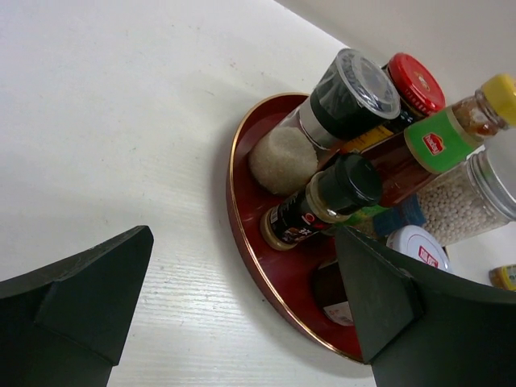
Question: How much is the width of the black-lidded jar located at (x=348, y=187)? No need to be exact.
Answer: 35mm.

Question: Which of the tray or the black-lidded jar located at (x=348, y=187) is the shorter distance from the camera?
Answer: The black-lidded jar.

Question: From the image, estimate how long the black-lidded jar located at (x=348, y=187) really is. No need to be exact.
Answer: 106mm.

